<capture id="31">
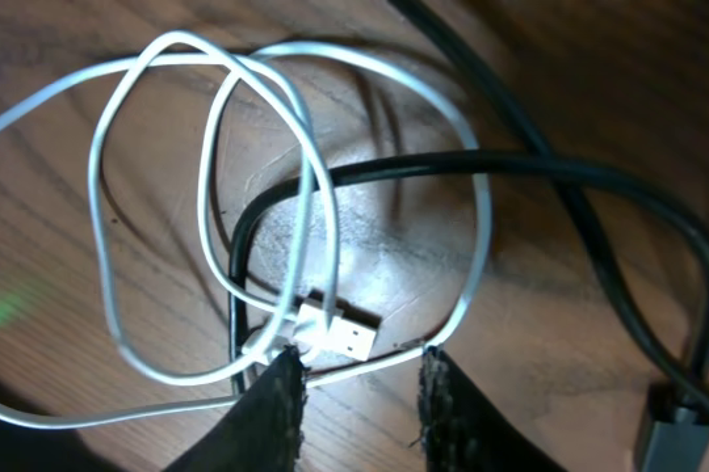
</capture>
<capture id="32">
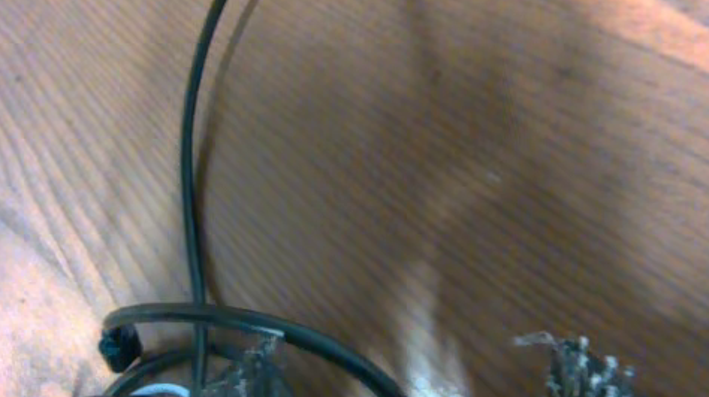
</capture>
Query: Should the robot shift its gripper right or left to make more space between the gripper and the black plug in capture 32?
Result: right
